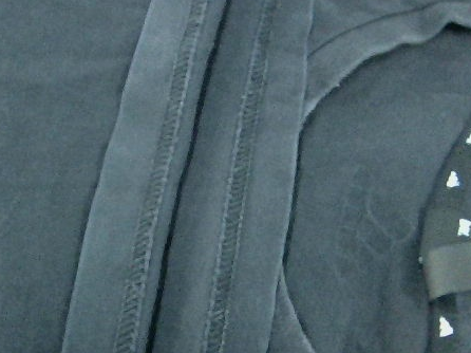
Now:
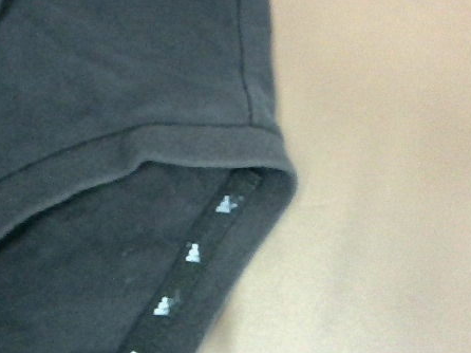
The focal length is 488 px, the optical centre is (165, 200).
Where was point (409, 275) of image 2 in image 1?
out of view
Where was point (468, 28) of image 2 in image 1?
out of view
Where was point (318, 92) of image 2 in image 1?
out of view
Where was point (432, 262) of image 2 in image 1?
out of view
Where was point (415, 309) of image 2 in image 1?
out of view
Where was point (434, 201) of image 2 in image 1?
out of view
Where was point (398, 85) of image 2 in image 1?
out of view
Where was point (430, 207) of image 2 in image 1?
out of view
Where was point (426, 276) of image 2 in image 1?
out of view
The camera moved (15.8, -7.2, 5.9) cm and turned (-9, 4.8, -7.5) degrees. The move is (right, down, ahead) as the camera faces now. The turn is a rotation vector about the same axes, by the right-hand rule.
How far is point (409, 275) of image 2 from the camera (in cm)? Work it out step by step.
Match in image 1: out of view, so can't triangulate
Estimated depth ~ 19.0 cm
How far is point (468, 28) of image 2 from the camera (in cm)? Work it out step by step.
Match in image 1: out of view, so can't triangulate
Estimated depth ~ 21.8 cm
